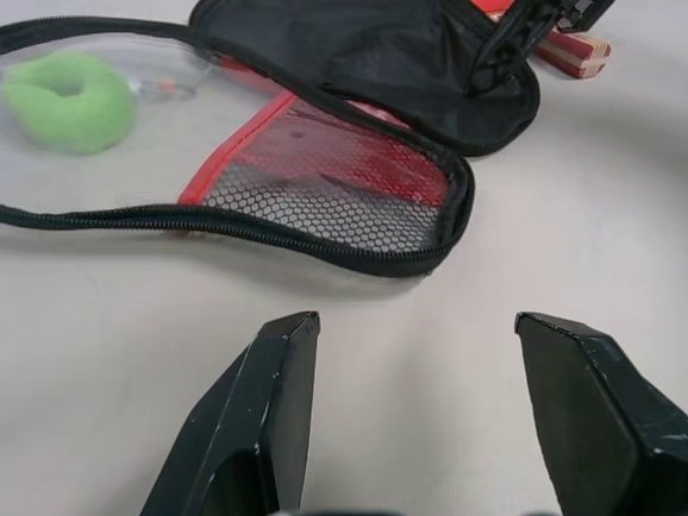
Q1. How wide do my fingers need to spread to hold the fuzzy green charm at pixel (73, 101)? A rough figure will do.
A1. Approximately 0.05 m.

